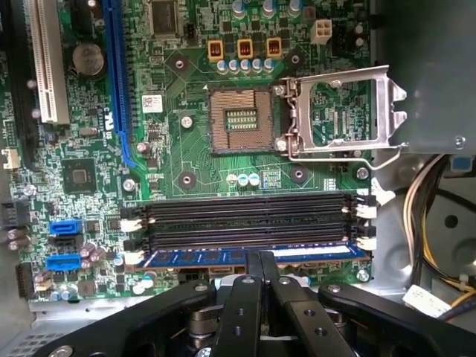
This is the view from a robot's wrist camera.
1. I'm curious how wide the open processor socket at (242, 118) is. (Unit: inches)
I'd estimate 1.5 in.
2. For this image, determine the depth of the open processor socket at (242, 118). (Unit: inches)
I'd say 7.6 in.
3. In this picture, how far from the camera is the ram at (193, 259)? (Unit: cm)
18.5 cm, roughly.
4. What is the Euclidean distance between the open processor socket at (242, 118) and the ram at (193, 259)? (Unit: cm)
~9.6 cm
